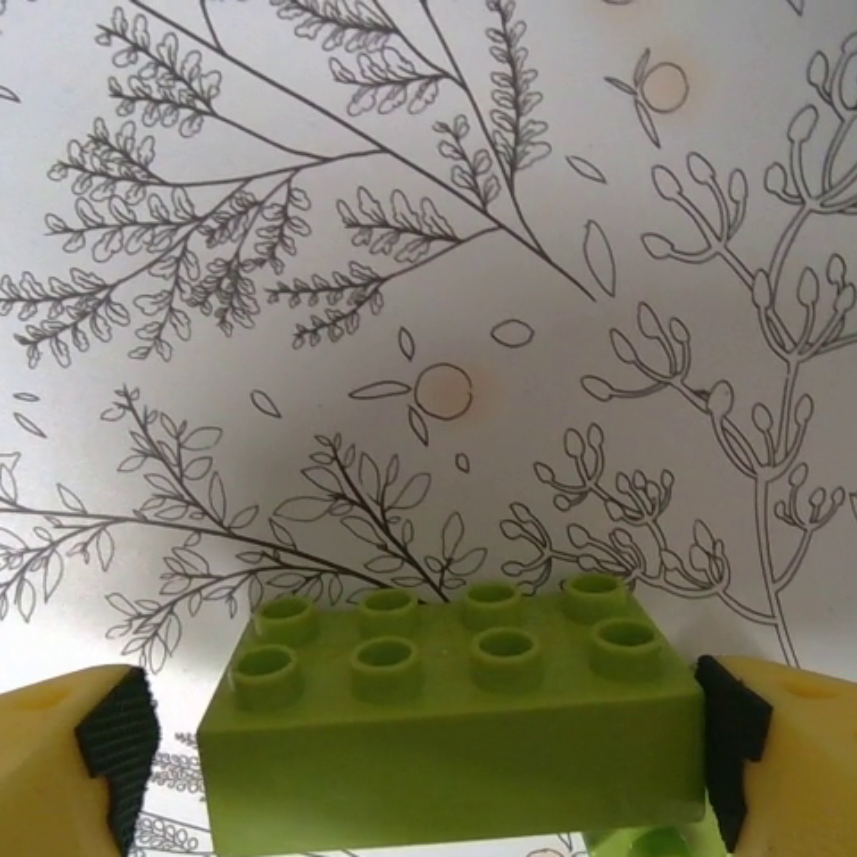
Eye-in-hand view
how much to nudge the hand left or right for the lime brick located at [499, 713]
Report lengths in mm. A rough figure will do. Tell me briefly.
9 mm right, approximately.
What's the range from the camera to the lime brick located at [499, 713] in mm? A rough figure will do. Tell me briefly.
Close to 86 mm.
